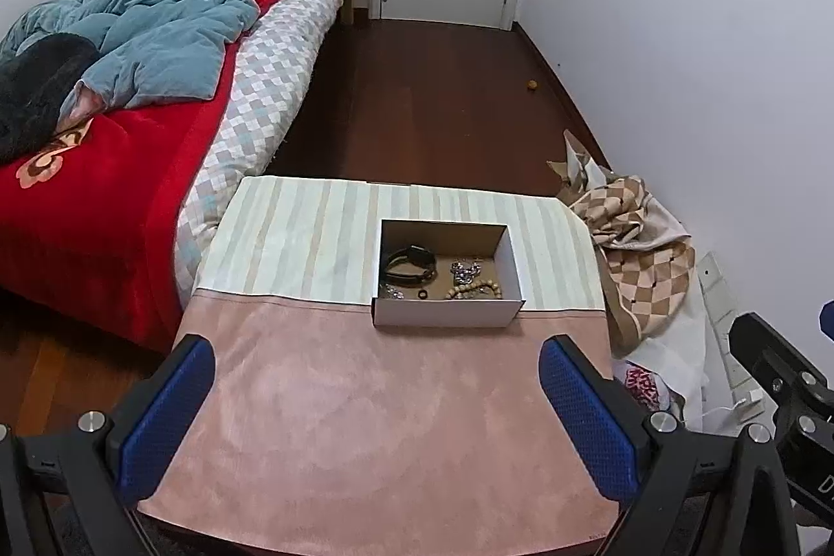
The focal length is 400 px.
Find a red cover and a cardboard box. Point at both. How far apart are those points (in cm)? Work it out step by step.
Red cover: at (81, 241), depth: about 53.4 cm
Cardboard box: at (455, 241), depth: about 53.8 cm
Difference in the image plane: about 60.3 cm
Depth difference = 53.8 - 53.4 = 0.4 cm
Distance = sqrt(difference in the image plane^2 + depth difference^2) = sqrt(60.3^2 + 0.4^2) = 60.3 cm
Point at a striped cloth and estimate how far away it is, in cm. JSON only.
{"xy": [294, 239], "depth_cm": 57.6}
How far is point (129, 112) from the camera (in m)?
0.717
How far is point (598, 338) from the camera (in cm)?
47.2
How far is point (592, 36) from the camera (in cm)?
132.1
